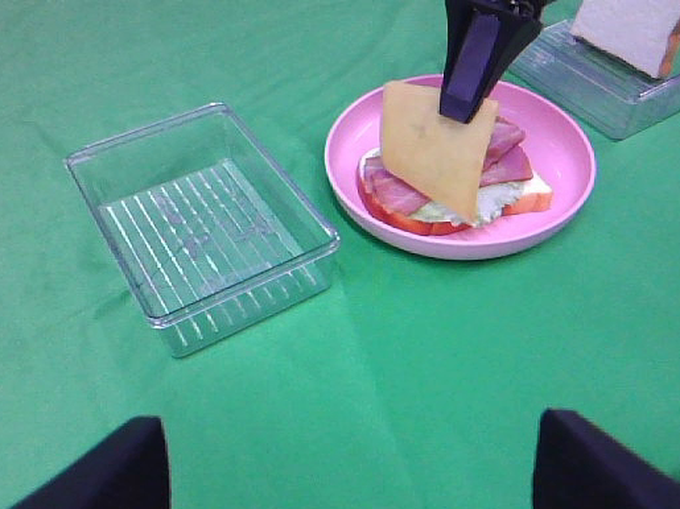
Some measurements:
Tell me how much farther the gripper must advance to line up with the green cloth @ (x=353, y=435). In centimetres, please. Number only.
23.4

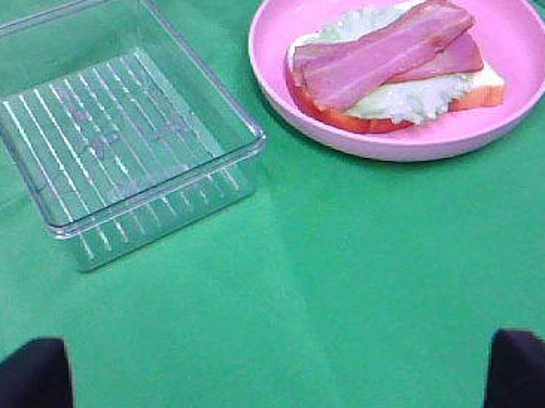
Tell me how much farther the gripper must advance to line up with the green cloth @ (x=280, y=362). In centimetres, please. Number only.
23.3

